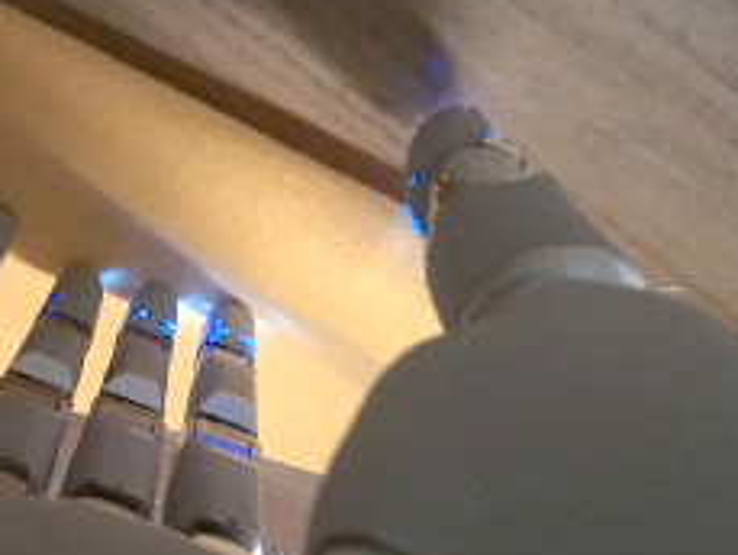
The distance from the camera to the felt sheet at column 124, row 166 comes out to 13.5 cm.
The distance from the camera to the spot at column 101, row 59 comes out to 13.1 cm.
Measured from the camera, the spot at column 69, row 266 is 15.7 cm away.
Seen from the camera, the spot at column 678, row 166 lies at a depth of 16.9 cm.
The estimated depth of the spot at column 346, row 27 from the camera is 13.9 cm.
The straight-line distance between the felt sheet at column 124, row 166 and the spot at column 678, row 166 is 11.1 cm.
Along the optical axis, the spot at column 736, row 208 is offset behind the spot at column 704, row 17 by 3.5 cm.
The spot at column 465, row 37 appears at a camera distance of 14.3 cm.
